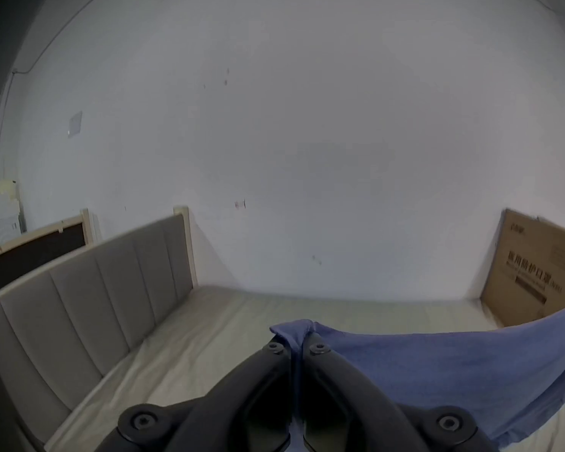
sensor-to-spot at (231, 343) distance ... 24.1 inches
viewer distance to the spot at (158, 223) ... 29.9 inches
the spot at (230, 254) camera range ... 37.6 inches
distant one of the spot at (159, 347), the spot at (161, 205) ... the spot at (161, 205)
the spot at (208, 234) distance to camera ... 37.5 inches
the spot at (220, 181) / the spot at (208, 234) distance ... 9.8 inches
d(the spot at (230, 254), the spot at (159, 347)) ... 19.8 inches
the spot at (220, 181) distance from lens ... 34.8 inches
